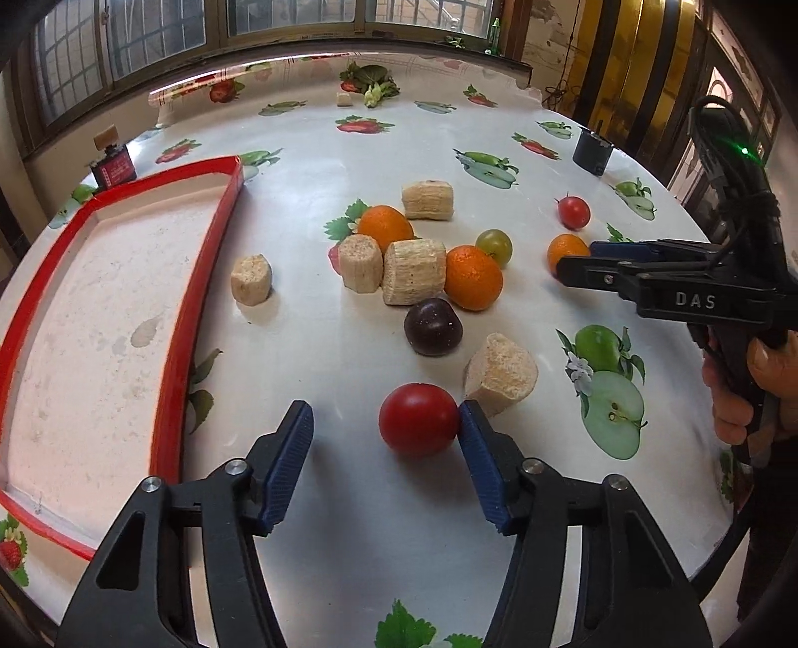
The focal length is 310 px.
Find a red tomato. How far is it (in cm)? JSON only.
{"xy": [418, 417], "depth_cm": 10.4}
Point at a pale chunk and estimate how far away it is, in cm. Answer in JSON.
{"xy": [501, 374], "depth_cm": 11.7}
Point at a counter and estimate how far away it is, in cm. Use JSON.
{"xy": [349, 539], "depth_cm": 10.1}
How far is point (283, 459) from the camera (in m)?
0.082
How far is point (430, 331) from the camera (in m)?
0.139
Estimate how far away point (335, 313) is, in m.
0.164
